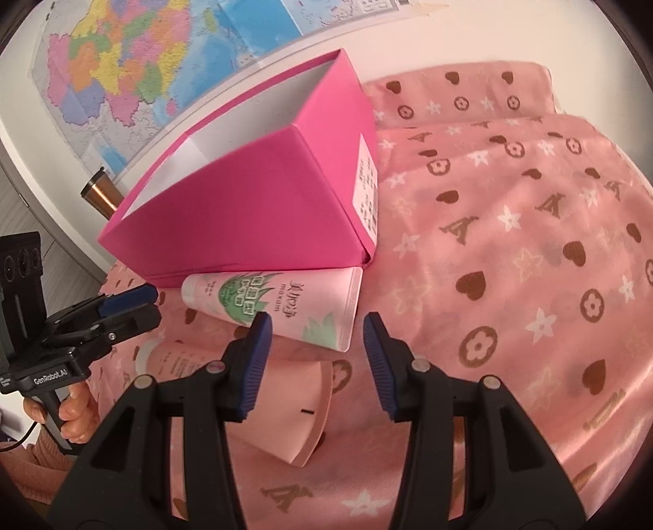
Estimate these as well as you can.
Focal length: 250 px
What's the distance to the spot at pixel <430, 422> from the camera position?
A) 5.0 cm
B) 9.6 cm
A
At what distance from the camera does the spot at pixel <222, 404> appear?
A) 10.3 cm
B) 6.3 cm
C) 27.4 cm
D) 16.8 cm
B
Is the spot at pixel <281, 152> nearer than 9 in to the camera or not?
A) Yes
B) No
A
